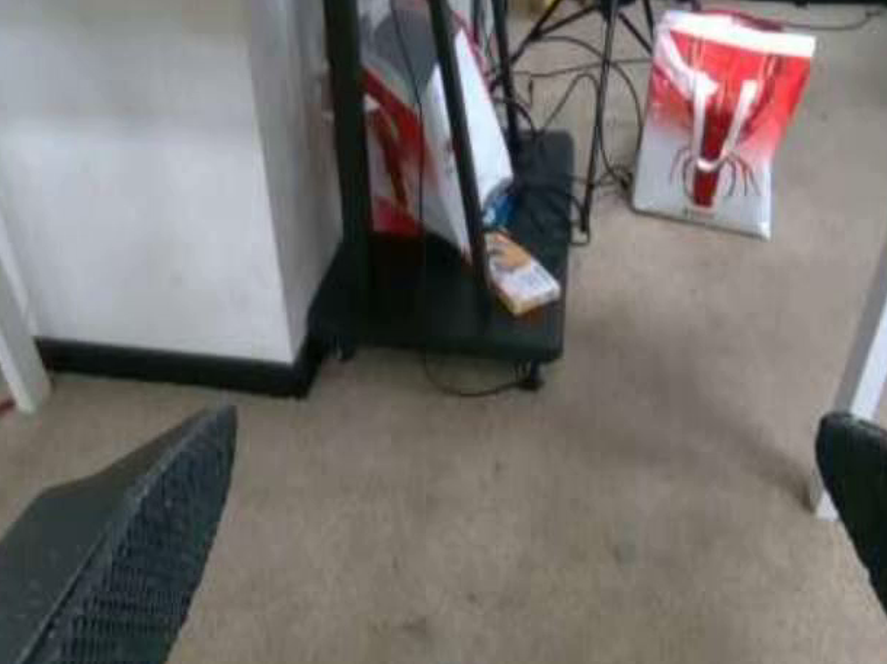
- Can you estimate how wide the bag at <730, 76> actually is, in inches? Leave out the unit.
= 10.3
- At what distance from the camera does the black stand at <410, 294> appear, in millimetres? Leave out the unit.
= 1204
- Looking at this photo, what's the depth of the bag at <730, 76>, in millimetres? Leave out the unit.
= 1364
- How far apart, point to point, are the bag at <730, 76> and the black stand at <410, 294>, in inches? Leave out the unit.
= 28.0
